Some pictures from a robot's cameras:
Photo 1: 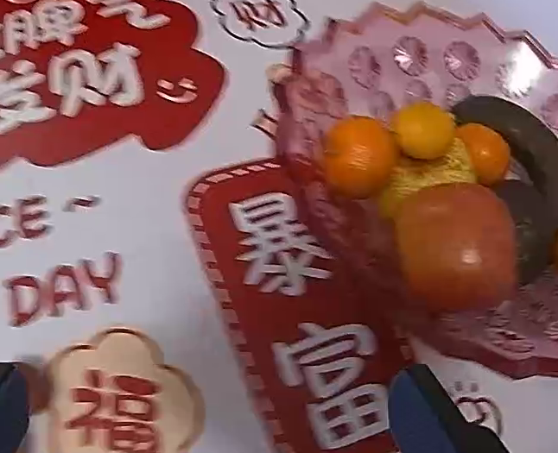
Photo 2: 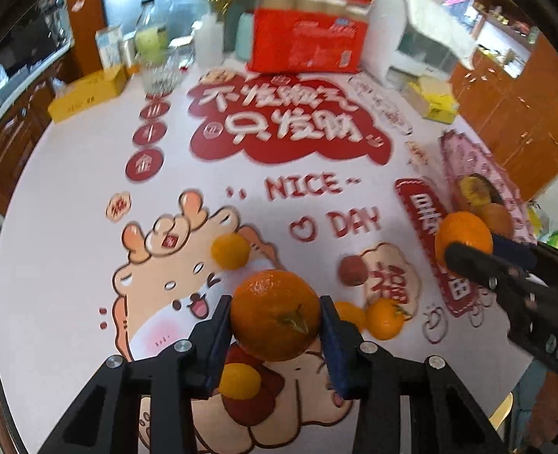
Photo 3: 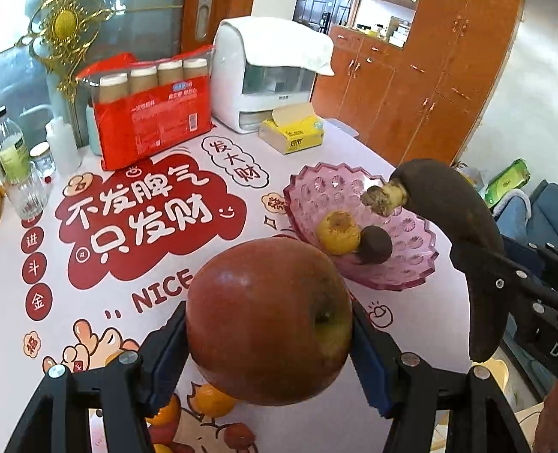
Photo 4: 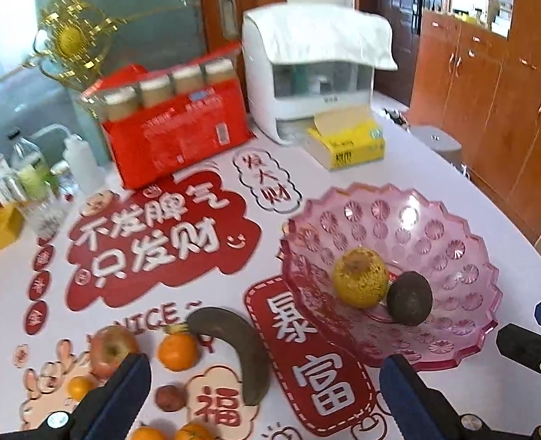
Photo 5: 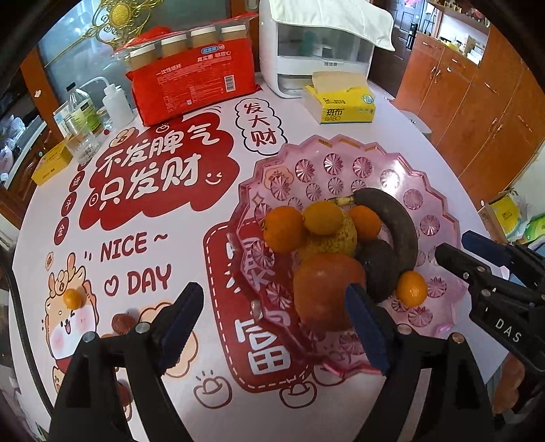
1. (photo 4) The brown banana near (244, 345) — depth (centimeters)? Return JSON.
{"result_cm": 29.5}
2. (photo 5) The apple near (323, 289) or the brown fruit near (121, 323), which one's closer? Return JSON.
{"result": "apple"}
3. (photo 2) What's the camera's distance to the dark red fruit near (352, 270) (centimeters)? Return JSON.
{"result_cm": 20.2}
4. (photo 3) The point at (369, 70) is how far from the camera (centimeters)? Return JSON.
{"result_cm": 170.8}
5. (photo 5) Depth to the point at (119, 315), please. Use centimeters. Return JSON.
{"result_cm": 18.1}
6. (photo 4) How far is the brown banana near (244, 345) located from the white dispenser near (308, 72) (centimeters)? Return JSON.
{"result_cm": 49.6}
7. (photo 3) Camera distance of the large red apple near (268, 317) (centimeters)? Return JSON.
{"result_cm": 7.3}
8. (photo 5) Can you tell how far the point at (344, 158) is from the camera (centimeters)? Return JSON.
{"result_cm": 25.5}
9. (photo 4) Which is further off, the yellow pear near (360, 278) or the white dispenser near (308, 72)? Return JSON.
{"result": "white dispenser"}
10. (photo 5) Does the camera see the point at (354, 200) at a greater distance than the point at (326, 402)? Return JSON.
{"result": true}
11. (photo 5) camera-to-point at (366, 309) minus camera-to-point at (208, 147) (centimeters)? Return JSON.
{"result_cm": -24.7}
